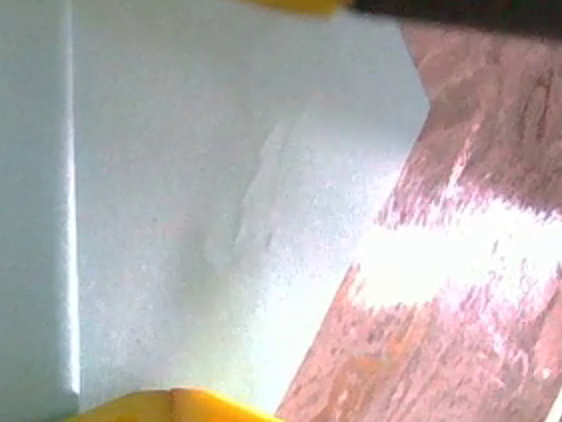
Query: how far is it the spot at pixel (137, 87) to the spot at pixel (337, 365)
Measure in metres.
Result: 0.063 metres
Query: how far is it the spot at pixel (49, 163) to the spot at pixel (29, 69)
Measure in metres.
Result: 0.010 metres
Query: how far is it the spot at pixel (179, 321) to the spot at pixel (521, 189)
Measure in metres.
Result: 0.097 metres
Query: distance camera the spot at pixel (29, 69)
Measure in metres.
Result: 0.072 metres
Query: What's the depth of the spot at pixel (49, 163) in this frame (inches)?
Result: 3.0 inches
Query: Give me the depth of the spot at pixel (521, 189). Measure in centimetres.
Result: 17.0 centimetres
